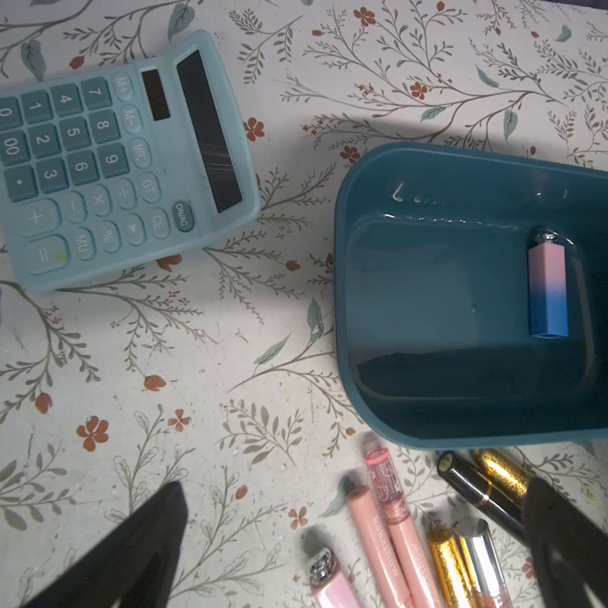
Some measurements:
Prompt: On a round trip from its current spot to the calculator and back, does the gripper's outbound leg head left in the camera view?
Response: Yes

Prompt: Which one, the pink-to-blue lipstick or the calculator, is not the rightmost of the two?
Response: The calculator

Prompt: Suppose a camera move to centre the pink-to-blue lipstick is too large. Which side of centre will the pink-to-blue lipstick end up on, left or right?
Response: Left

